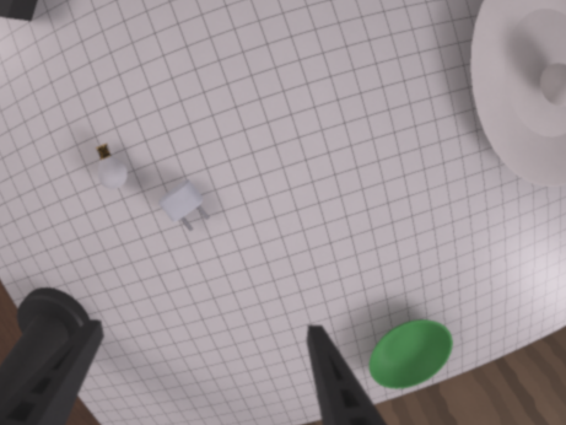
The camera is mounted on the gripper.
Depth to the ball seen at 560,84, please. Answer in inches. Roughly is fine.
12
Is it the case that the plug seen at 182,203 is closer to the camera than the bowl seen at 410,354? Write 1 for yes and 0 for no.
1
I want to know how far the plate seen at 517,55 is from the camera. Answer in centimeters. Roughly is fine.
33
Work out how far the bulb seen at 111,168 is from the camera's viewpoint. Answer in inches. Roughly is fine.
13
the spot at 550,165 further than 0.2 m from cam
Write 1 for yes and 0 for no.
1
